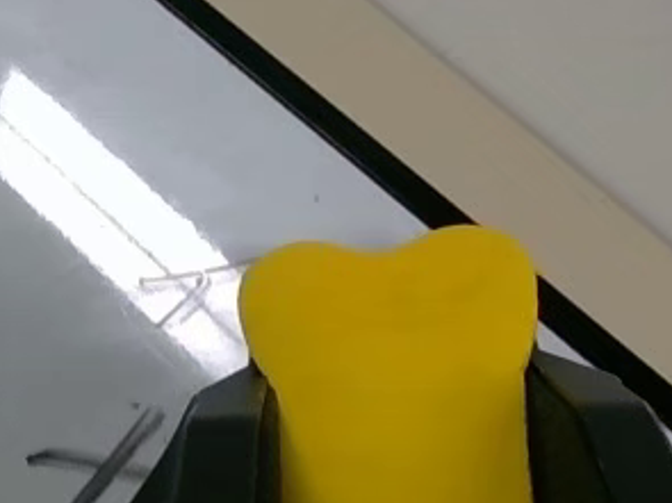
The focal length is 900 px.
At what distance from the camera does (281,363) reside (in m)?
0.093

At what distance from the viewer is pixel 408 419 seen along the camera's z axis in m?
0.090

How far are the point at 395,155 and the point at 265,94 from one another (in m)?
0.019

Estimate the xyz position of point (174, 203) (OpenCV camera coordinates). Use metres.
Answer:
(-0.021, -0.006, 0.117)

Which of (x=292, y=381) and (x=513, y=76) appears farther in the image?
(x=513, y=76)

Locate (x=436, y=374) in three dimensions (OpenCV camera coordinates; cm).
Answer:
(1.0, 1.3, 9.3)

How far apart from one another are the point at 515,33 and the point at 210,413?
7.8 cm

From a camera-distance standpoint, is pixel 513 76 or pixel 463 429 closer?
pixel 463 429

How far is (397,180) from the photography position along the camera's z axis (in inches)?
4.76

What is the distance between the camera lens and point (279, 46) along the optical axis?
0.124 m

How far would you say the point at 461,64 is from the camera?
129 millimetres

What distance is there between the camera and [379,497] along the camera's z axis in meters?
0.087

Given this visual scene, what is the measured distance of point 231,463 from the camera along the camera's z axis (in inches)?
2.87

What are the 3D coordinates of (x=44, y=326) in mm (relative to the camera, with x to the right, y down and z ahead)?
(-37, 9, 111)

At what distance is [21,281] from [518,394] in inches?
2.47

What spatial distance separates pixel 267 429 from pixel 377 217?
4.4 cm

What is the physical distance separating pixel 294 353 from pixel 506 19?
0.215 ft

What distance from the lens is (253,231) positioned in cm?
11.7

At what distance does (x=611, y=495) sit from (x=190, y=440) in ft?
0.115

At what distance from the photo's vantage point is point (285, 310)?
0.097m
